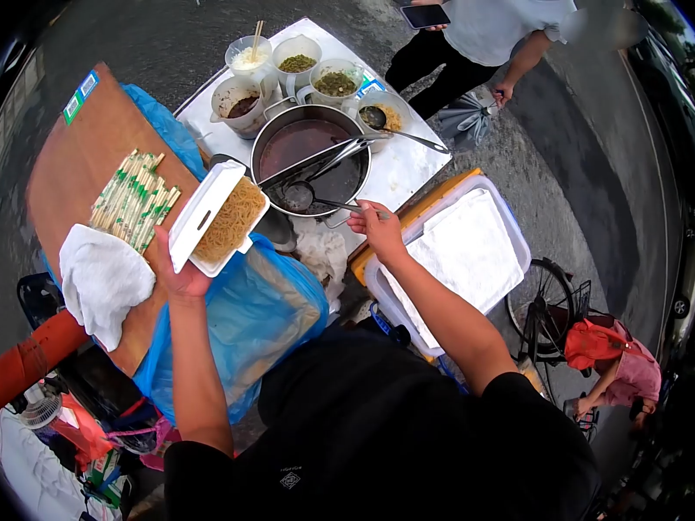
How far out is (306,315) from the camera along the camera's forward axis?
0.51 metres

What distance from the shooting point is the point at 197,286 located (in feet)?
1.25

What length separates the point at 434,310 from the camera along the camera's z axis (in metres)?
0.45

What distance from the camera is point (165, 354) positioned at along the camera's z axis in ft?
1.55

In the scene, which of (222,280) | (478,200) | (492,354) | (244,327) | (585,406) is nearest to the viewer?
(492,354)

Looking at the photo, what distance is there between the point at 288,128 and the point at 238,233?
47.8 centimetres

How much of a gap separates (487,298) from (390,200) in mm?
435

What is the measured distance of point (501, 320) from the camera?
5.802 feet

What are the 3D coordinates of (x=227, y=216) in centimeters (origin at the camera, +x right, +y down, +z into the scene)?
(-17.5, -6.5, 36.1)

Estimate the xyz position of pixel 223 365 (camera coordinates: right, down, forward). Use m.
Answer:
(-0.287, 0.240, 0.535)

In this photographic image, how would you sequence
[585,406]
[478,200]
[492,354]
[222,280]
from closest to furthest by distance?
[492,354], [222,280], [478,200], [585,406]

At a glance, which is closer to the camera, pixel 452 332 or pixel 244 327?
pixel 452 332

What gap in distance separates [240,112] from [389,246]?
60.0cm

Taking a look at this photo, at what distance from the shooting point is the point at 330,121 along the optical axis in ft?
2.31

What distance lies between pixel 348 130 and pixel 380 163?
0.511ft

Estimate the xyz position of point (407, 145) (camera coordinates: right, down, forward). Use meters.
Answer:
(0.193, -0.381, 0.812)

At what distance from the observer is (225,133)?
0.72m

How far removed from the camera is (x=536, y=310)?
137.4 cm

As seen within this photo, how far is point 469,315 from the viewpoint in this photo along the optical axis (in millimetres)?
415

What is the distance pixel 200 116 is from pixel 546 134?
2.46 metres

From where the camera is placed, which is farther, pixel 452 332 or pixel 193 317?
pixel 452 332

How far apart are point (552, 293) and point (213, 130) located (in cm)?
248.0

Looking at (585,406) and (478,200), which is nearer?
(478,200)
